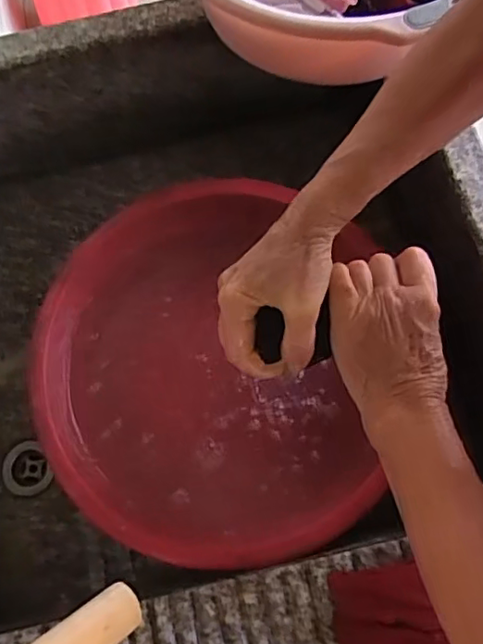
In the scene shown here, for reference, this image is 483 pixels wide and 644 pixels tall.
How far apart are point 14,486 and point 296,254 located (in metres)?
0.47

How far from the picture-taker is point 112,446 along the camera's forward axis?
0.57 meters

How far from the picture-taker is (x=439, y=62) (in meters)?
0.33

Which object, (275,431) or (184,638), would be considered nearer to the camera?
(184,638)

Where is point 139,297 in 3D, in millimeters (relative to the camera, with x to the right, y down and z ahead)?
(-112, -28, 625)

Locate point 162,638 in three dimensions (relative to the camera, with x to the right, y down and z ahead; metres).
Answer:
(-0.066, 0.261, 0.484)

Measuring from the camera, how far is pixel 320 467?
0.57 m

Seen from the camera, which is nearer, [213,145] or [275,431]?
[275,431]

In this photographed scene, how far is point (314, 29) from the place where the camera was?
0.42 metres

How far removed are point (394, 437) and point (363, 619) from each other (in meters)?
0.17

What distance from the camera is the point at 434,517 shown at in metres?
0.29

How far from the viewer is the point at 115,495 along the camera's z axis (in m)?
0.56

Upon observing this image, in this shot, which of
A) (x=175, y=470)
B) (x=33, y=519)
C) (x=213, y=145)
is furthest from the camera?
(x=213, y=145)

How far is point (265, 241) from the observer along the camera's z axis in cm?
37.0

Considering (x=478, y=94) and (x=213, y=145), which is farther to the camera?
(x=213, y=145)

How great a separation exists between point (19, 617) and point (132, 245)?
40.5 centimetres

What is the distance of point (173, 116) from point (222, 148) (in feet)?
0.28

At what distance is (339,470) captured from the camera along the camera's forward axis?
1.872 feet

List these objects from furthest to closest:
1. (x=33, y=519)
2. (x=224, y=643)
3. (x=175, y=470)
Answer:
1. (x=33, y=519)
2. (x=175, y=470)
3. (x=224, y=643)

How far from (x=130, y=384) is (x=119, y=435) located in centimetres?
5.4

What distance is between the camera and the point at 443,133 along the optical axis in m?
0.35

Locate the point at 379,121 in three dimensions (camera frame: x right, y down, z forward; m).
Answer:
(0.084, -0.123, 0.347)

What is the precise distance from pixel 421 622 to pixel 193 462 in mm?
247
